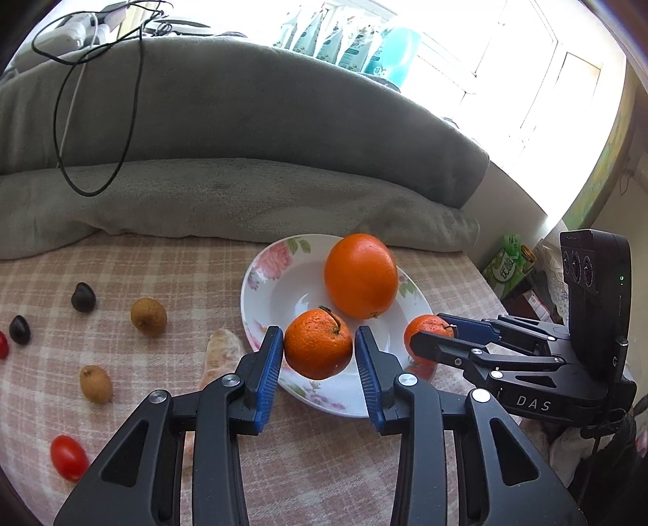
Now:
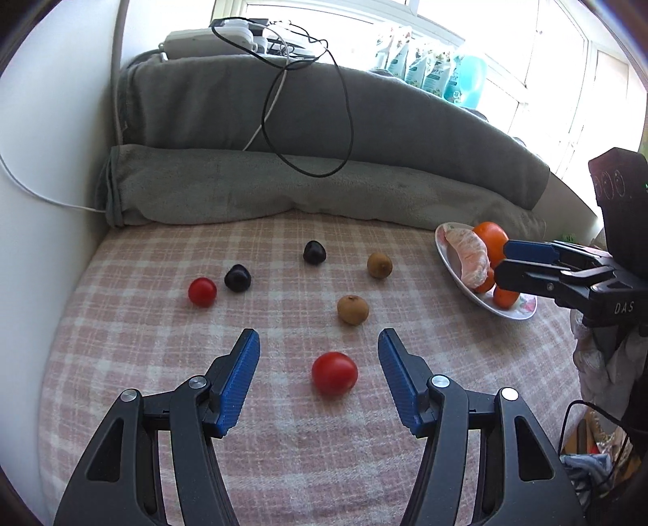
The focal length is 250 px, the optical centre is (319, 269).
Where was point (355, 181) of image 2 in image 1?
[147, 189]
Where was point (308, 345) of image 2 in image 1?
[61, 418]
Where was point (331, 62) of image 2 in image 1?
[138, 36]
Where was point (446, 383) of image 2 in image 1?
on the gripper
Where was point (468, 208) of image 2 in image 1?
[347, 210]
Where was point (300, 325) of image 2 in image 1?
[57, 393]
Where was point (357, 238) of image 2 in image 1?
[152, 268]
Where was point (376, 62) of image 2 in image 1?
[280, 35]
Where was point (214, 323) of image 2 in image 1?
[6, 378]
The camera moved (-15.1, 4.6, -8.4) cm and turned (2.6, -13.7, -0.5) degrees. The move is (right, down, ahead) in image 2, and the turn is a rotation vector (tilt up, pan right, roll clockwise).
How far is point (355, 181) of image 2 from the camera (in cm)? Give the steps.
In image 1: (147, 189)
Lens distortion: too large to triangulate
Depth by eye ≈ 29.5 cm
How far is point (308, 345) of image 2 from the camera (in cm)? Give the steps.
In image 1: (61, 418)
Lens distortion: too large to triangulate
Depth by eye ≈ 19.3 cm
